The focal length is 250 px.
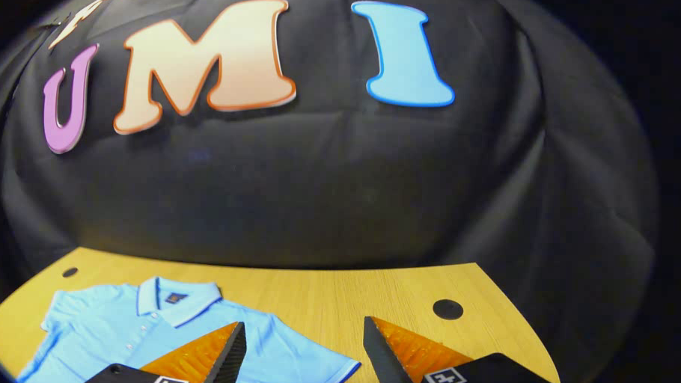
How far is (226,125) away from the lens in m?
0.35

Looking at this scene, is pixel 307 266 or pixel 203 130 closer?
pixel 203 130

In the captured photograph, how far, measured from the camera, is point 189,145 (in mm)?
344

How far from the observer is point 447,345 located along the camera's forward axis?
23.5cm

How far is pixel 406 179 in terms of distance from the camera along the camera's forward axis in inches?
16.39

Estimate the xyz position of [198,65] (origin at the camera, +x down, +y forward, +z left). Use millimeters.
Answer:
(-264, 311, 230)

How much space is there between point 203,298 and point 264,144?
1.002ft

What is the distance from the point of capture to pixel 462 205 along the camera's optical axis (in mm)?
455

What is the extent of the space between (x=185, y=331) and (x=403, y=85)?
56.5 centimetres

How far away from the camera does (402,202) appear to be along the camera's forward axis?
42.6cm

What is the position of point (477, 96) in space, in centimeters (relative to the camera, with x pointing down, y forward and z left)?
(-23.1, 40.2, -29.2)

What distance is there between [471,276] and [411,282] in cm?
13.6

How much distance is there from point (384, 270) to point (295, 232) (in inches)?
7.37

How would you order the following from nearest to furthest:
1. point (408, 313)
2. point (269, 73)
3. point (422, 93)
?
point (408, 313), point (269, 73), point (422, 93)

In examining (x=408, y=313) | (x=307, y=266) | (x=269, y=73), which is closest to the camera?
(x=408, y=313)

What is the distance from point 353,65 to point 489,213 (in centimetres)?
44.8

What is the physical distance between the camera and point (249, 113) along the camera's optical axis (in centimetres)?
35.2

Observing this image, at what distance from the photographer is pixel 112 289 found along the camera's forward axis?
266mm

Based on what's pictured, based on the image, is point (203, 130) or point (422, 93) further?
point (422, 93)

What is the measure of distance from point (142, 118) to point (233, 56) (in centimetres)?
20.7

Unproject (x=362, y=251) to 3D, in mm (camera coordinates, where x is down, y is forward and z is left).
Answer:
(129, 444, -44)

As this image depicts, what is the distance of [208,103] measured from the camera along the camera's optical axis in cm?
33.3
